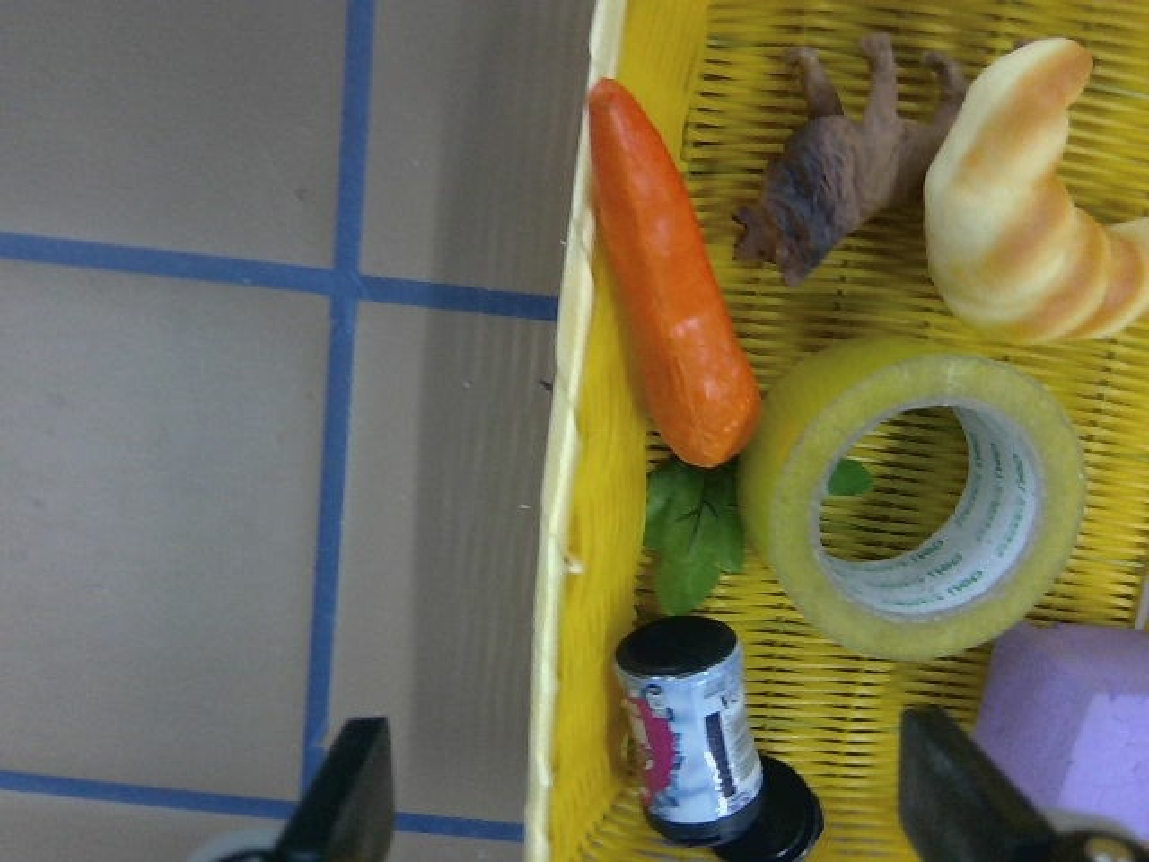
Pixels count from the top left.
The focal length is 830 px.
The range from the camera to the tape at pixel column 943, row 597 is 11.9 in.
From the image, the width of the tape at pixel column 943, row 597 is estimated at 4.6 in.
